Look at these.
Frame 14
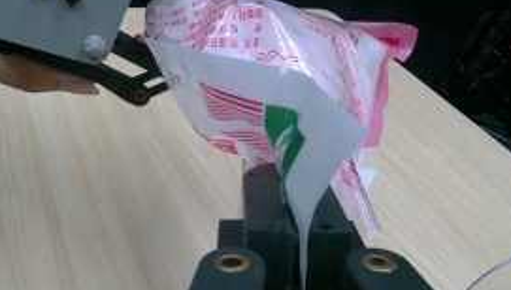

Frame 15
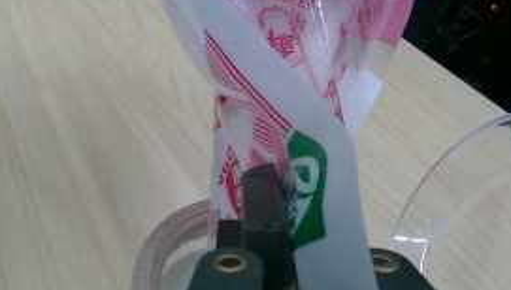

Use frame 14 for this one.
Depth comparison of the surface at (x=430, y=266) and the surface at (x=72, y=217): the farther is the surface at (x=430, y=266).
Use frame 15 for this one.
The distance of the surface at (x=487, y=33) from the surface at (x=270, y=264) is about 210.1 centimetres.
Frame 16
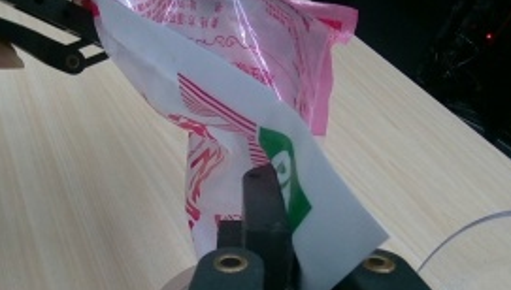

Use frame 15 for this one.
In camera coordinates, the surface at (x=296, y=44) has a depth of 11.1 centimetres.
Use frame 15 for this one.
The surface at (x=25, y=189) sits 26.4 centimetres from the camera.
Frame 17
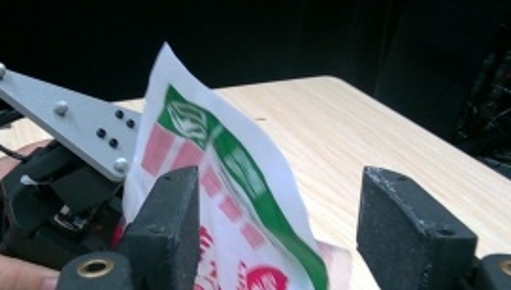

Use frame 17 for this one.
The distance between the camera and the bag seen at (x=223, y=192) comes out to 14.8 centimetres.
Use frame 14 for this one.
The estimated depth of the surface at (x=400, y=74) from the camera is 59.4 centimetres.
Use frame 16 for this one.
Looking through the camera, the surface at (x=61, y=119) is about 34.3 centimetres away.
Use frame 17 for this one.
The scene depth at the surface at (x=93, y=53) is 115.5 centimetres.
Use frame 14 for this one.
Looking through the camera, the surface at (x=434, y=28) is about 150.9 centimetres away.
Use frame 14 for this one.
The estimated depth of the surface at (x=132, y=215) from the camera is 29.7 centimetres.
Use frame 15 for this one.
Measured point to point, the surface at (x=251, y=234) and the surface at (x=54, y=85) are 32.7 centimetres apart.
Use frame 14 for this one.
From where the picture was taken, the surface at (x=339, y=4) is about 157.7 centimetres away.
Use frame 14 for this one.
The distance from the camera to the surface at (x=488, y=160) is 47.1 centimetres.
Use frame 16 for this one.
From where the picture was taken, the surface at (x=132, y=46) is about 12.2 centimetres away.
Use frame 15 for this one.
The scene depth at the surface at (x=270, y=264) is 7.8 centimetres.
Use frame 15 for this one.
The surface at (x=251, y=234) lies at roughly 7.8 centimetres from the camera.
